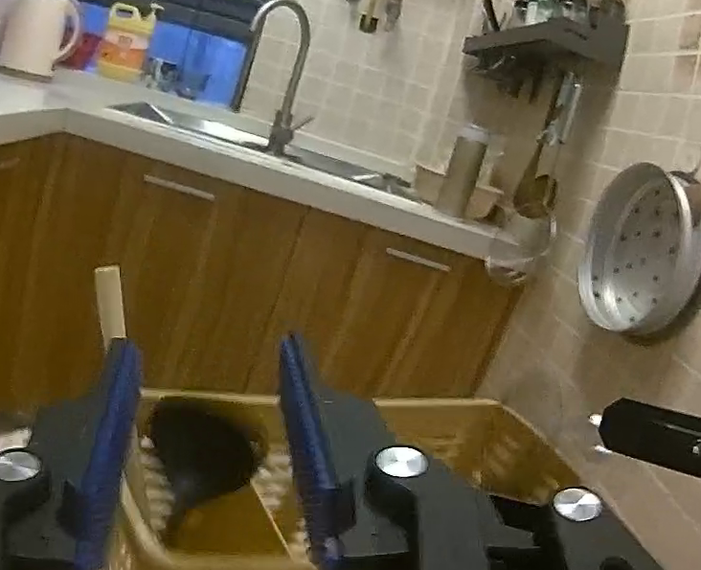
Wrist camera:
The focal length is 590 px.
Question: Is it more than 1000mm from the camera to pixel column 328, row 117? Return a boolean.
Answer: true

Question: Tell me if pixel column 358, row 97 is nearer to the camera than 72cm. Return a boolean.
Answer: false

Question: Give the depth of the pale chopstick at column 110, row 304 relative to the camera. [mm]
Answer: around 165mm

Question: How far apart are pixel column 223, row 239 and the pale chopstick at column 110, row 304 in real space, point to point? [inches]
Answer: around 39.2in

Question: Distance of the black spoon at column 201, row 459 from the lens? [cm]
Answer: around 17.6cm

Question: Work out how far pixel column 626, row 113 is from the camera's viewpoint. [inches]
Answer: around 39.7in

